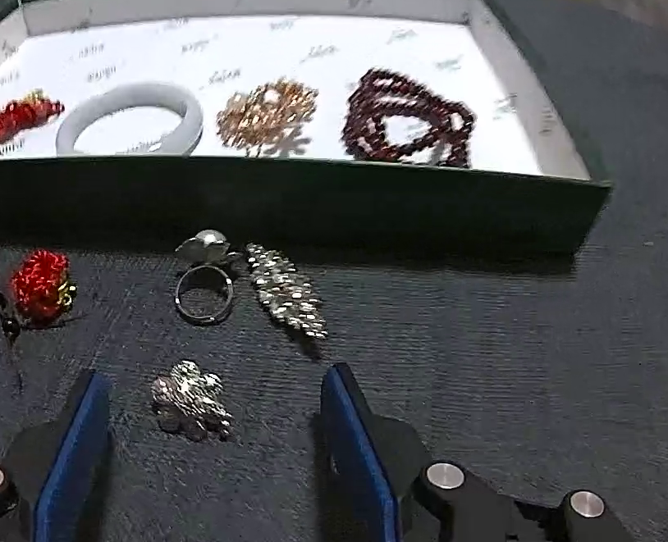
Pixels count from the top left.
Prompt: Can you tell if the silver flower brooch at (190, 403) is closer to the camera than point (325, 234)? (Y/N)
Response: Y

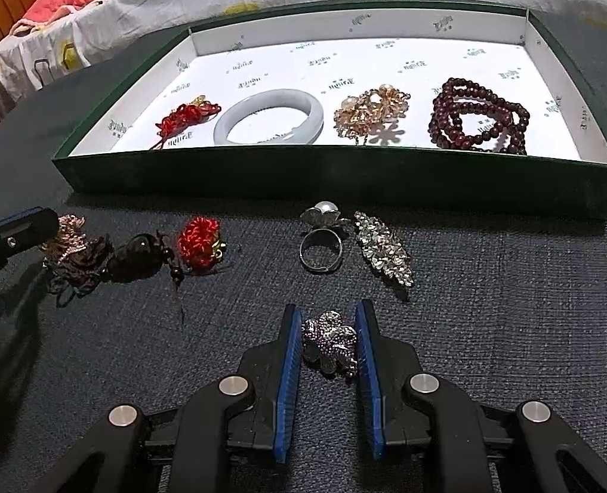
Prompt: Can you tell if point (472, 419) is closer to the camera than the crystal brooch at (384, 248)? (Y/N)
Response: Y

